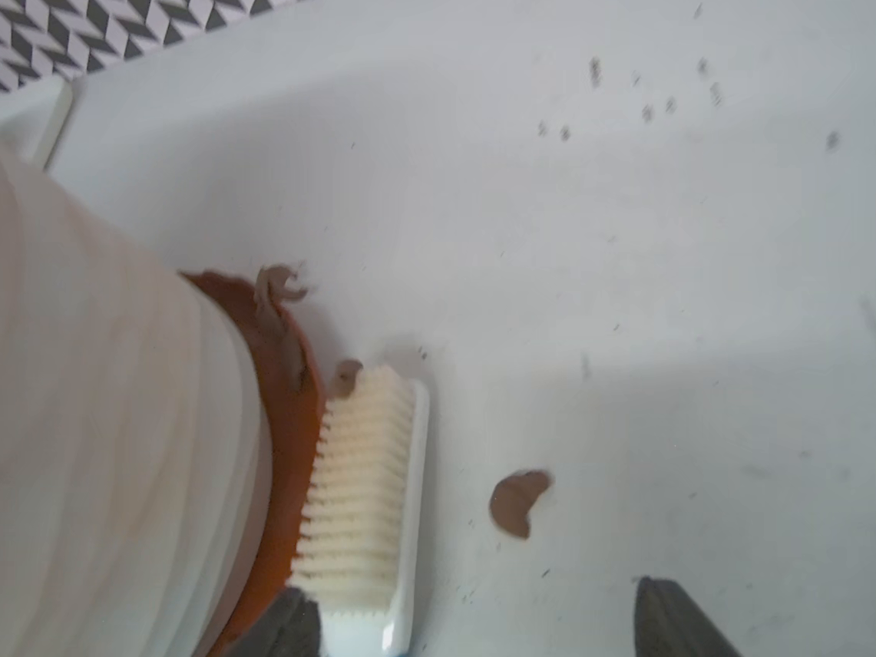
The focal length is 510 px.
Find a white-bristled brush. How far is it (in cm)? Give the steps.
Position in the image: (359, 516)
Edges: (296, 549), (415, 559)
Apparent size = sqrt((415 - 296)**2 + (559 - 549)**2) = 119 px
True size ~ 4.1 cm
Depth = focal length * true size / apparent size = 510 * 4.1 / 119 = 17.6 cm
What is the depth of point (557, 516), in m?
0.177
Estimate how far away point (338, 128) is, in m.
0.316
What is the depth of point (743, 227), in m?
0.206
